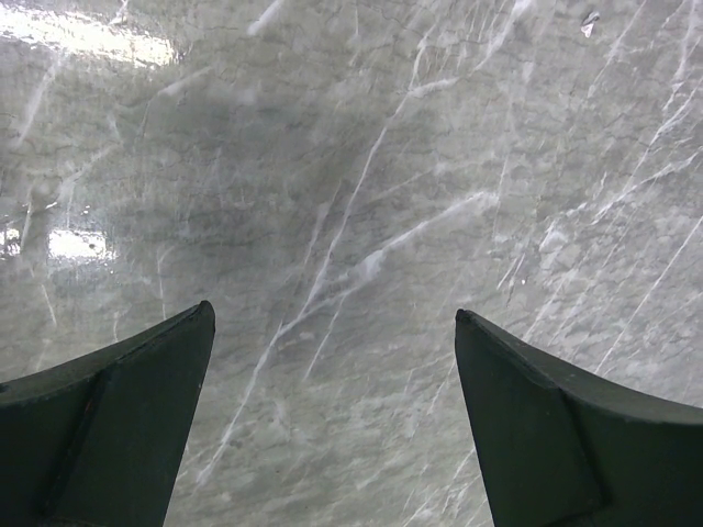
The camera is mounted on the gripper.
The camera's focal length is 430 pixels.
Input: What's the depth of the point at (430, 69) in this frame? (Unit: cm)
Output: 22.1 cm
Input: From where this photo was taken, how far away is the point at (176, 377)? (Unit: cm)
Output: 11.9 cm
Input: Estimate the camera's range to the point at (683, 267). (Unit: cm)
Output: 36.8 cm
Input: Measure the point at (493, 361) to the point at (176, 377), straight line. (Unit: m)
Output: 0.085 m
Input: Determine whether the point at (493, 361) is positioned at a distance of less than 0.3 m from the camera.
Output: yes
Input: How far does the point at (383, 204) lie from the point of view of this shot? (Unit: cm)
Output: 23.7 cm
